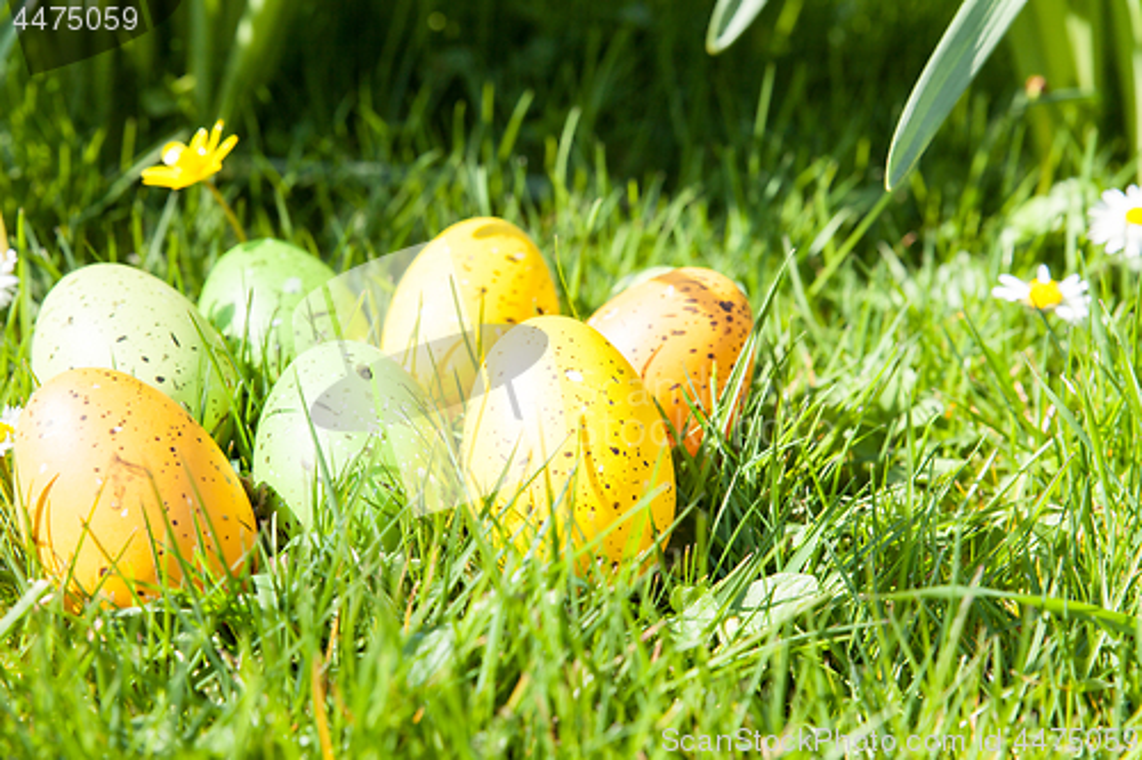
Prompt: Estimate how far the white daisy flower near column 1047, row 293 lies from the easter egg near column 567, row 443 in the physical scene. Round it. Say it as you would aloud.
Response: fifteen centimetres

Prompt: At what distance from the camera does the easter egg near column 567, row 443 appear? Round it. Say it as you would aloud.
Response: twenty-eight centimetres

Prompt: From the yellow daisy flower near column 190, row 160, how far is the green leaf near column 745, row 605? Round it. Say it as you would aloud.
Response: seventeen centimetres

